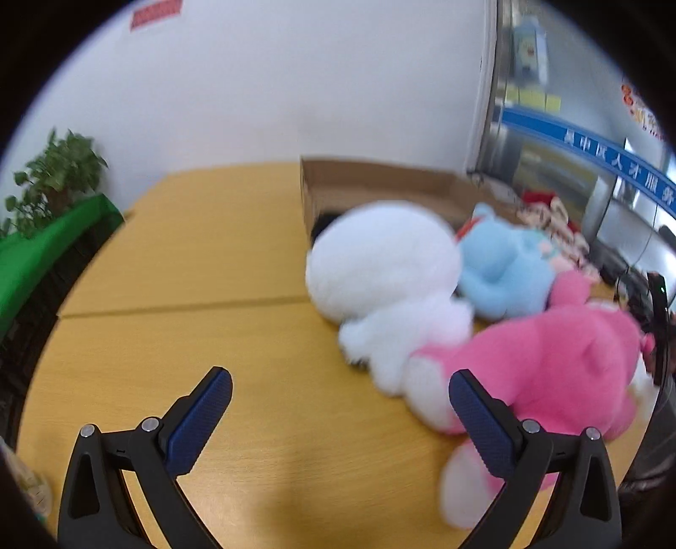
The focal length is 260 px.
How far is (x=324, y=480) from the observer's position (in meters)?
0.139

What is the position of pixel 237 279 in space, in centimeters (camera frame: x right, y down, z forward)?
(-12.2, -1.4, 29.3)

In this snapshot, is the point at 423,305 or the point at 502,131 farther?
the point at 502,131

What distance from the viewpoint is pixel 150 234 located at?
1.152 ft

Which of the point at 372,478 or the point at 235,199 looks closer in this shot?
the point at 372,478

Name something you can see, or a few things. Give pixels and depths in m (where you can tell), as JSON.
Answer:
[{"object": "yellow table", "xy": [190, 253], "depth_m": 0.321}, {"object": "pink plush toy", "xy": [549, 367]}, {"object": "potted plant", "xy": [58, 178]}, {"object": "green cloth", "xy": [46, 249]}, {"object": "light blue plush toy", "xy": [502, 270]}, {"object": "white plush toy", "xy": [384, 275], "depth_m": 0.193}]

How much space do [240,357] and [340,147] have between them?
95.1 cm

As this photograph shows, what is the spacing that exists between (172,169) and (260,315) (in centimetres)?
95.4

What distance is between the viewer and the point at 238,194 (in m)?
0.483

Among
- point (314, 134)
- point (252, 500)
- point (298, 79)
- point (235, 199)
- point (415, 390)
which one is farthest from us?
point (314, 134)

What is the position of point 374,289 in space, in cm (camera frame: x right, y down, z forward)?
(2.7, -0.1, 19.6)

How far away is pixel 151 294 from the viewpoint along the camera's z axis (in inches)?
10.11

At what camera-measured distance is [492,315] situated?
254mm

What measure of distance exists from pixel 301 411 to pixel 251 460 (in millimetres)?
55

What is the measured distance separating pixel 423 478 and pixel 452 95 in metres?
1.265

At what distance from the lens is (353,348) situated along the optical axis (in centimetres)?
19.8

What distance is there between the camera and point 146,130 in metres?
0.653

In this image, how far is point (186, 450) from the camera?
63 mm
